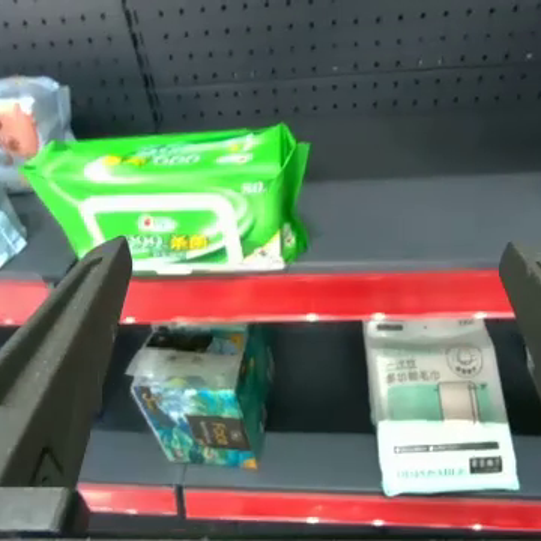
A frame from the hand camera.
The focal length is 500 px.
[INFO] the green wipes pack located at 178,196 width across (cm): 10.9
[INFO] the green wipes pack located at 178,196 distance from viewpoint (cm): 34.5
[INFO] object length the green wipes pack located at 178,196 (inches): 7.3
